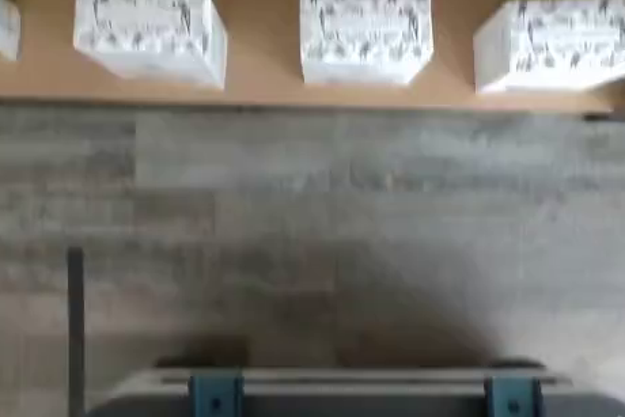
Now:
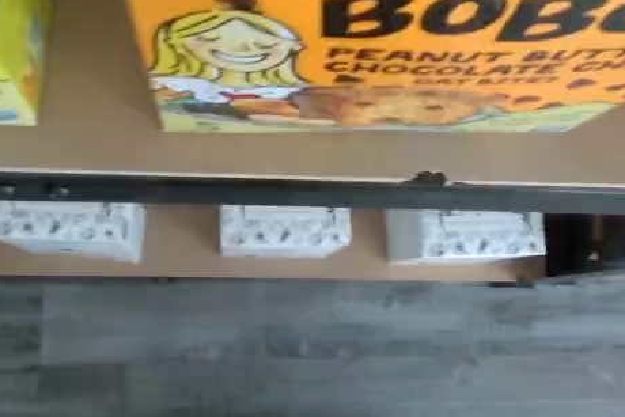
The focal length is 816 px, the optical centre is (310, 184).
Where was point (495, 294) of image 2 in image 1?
[589, 129]
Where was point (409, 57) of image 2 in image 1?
out of view
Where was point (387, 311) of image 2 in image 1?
[474, 146]
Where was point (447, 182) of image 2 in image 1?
out of view
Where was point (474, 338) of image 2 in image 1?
[565, 174]
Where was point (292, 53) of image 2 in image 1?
out of view
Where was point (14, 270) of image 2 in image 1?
[105, 95]
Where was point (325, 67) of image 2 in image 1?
out of view
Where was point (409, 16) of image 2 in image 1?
out of view
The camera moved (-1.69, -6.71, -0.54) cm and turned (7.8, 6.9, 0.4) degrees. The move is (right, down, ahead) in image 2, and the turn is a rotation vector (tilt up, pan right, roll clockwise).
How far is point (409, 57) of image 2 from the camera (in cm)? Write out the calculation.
Match in image 1: out of view, so can't triangulate
Estimated depth ≈ 20.8 cm
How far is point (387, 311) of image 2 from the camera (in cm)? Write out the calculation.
Match in image 1: (474, 146)
Lens distortion: small
Without the rotation = (474, 146) rotated by (-7.8, -6.9, -0.4) degrees = (374, 256)
Shift in y = 256 - 311 = -55 px
Pixels from centre = 256 - 184 = 72 px
Depth = (focal length · move down - pixels from centre · move ahead) / shift = (816 · (-6.71) - 72 · (-0.54)) / (-55) = (-5475.36 - (-38.88)) / (-55) = -5436.48 / (-55) = 98.8 cm
